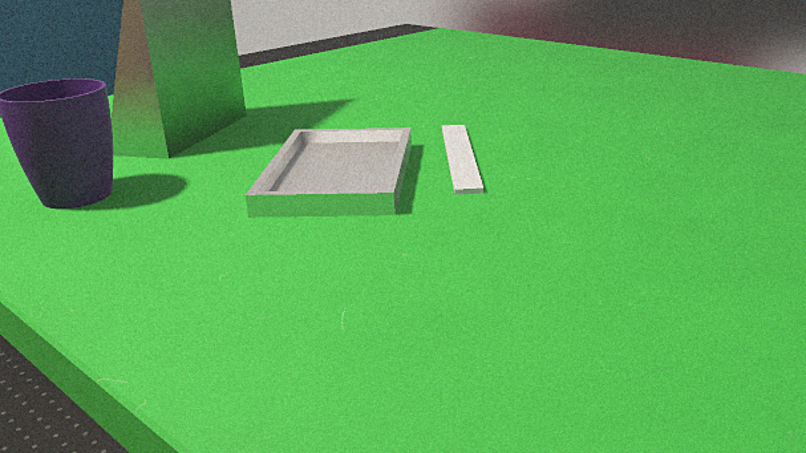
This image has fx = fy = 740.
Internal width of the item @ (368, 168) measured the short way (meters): 0.08
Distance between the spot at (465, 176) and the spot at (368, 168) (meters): 0.07
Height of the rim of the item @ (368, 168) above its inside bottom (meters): 0.01
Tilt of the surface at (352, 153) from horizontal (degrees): 0
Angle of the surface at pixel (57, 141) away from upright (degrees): 6
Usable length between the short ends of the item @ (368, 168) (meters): 0.12
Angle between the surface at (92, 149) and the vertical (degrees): 8
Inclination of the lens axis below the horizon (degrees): 24
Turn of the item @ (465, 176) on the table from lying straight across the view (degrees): 89
